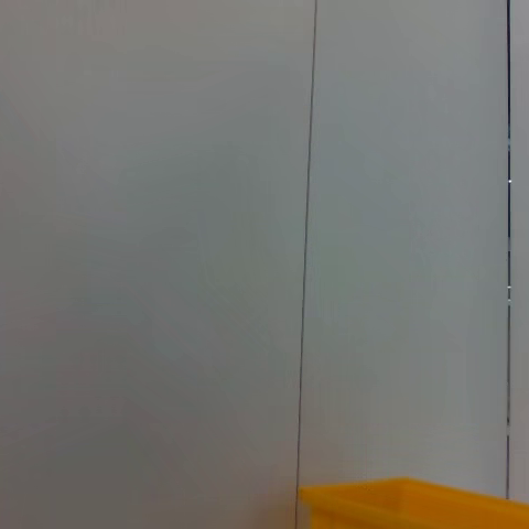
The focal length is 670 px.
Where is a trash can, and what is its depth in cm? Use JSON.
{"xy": [418, 506], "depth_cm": 61.9}
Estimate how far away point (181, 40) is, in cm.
56.5
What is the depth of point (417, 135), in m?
0.788
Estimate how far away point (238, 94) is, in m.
0.605
